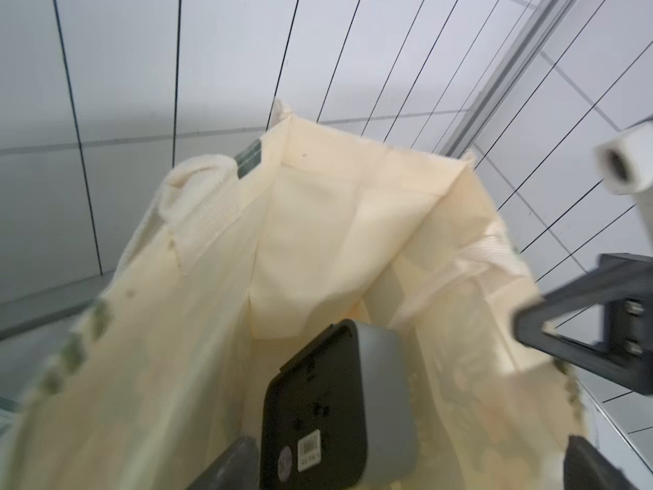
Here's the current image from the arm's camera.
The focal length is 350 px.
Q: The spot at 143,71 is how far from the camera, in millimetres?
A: 260 mm
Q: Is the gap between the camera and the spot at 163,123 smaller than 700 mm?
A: yes
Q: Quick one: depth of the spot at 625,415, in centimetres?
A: 48.6 cm
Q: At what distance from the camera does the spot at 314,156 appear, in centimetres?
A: 20.9 cm
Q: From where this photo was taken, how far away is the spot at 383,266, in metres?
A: 0.285 m
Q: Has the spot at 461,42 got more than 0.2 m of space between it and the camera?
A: yes
